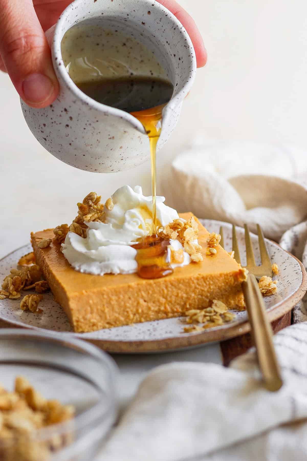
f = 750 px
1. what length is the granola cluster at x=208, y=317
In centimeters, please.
2.3
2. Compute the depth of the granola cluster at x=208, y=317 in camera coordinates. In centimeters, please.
33.8
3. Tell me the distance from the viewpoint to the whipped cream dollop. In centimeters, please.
36.1
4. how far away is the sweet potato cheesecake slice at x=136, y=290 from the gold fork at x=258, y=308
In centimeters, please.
5.7
